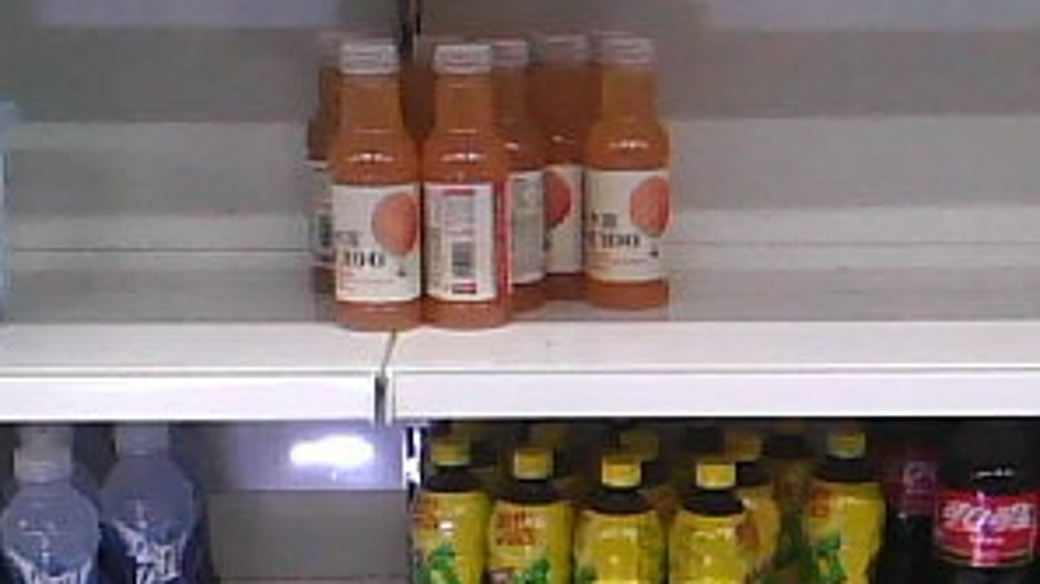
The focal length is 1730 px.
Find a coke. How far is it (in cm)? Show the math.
Pixel: (989, 494)
Edge pixels: (932, 548), (1029, 558)
Span in pixels = √((1029 − 932)² + (558 − 548)²) = 98 px
Actual span ≈ 7.4 cm
Distance from the camera = focal length × actual span / span in pixels = 1730 × 7.4 / 98 = 130.6 cm
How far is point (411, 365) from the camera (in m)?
1.156
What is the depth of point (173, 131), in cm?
142.2
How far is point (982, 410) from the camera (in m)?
1.149
